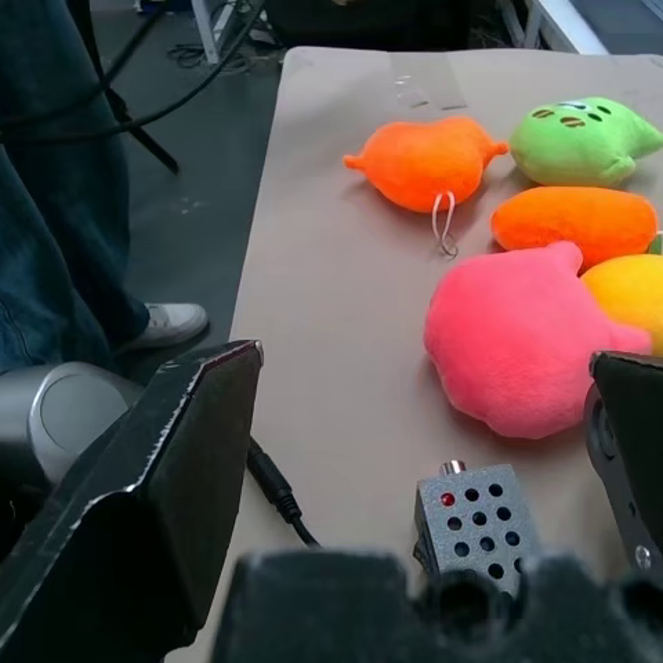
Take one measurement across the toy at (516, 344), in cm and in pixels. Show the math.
Physical span ≈ 8.3 cm
Opposite edges: (449, 400), (584, 289)
Span in pixels = √((584 - 449)² + (400 - 289)²) = 175 px
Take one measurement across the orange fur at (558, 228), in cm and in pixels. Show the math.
Physical span ≈ 9.6 cm
Opposite edges: (492, 228), (656, 228)
Span in pixels = 656 - 492 = 164 px
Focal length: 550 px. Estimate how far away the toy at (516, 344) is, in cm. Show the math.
Distance from the camera = focal length · physical span / span in pixels = 550 · 8.3 / 175 = 26.1 cm
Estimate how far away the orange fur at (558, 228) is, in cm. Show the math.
Distance from the camera = focal length · physical span / span in pixels = 550 · 9.6 / 164 = 32.2 cm
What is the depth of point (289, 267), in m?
0.344
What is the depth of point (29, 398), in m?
0.302
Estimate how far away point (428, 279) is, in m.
0.339
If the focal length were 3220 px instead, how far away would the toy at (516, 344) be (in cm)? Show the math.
Distance from the camera = focal length · physical span / span in pixels = 3220 · 8.3 / 175 = 152.7 cm
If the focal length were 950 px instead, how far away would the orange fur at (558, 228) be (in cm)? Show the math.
Distance from the camera = focal length · physical span / span in pixels = 950 · 9.6 / 164 = 55.6 cm
